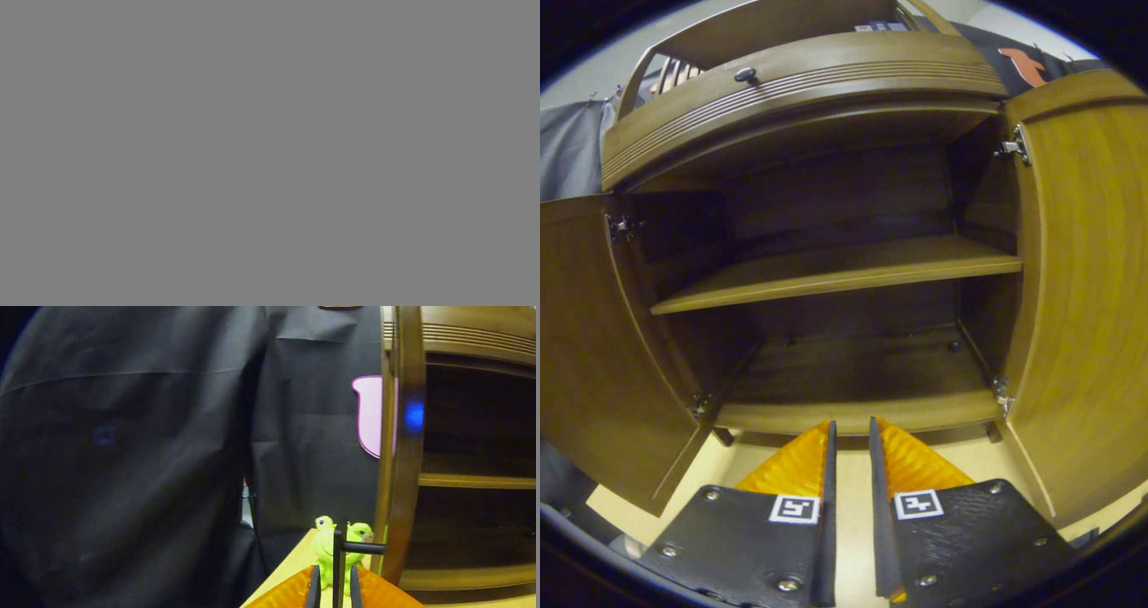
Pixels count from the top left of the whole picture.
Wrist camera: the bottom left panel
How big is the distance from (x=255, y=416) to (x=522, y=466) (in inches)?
28.52

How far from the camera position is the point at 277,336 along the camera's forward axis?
2.214 feet

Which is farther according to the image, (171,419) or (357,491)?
(357,491)

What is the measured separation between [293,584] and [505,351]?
1.377 ft

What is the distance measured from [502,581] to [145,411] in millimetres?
860

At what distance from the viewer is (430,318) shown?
0.801ft

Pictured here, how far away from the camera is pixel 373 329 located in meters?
0.618

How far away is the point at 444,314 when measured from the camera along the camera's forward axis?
22.9 cm

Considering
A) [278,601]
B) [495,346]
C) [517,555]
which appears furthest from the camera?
[517,555]

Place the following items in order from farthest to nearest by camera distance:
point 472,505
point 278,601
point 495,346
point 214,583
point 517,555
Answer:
point 214,583 → point 472,505 → point 517,555 → point 495,346 → point 278,601

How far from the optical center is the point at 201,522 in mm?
573

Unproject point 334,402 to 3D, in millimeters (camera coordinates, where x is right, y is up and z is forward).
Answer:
(199, 189, 701)

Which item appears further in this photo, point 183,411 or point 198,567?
point 198,567

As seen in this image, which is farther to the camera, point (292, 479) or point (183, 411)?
point (292, 479)

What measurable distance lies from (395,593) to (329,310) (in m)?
0.858

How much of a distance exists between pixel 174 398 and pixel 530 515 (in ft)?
3.561

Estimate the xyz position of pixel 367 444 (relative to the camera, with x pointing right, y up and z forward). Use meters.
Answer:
(0.307, 0.045, 0.695)

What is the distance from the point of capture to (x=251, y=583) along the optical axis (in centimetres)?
81.5

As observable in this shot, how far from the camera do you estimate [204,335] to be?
496 mm

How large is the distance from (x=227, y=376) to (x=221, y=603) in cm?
78.5

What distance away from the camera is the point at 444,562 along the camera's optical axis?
412mm

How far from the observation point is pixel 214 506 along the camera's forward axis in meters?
0.610

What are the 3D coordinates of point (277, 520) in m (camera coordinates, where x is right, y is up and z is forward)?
(0.026, -0.246, 0.804)
